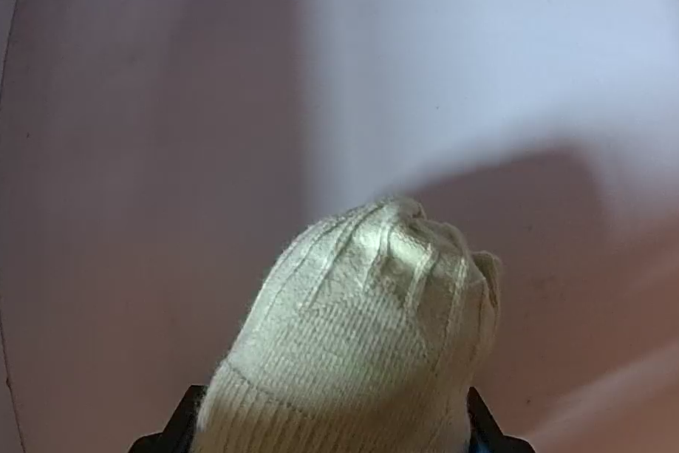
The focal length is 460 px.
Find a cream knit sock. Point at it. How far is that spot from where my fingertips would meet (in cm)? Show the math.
Where the fingertips would meet: at (330, 386), depth ≈ 13.1 cm
Cream knit sock: at (332, 434), depth ≈ 7.7 cm
Ahead = object depth - fingertip depth = 7.7 - 13.1 = -5.4 cm
Right of the fingertips ≈ 0.0 cm
Down from the fingertips ≈ -0.5 cm
Total distance = √(ahead² + right² + down²) = √((-5.4)² + 0.0² + (-0.5)²) = 5.4 cm
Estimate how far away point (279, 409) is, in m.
0.079
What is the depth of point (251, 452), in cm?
7.8
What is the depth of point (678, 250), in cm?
12.6
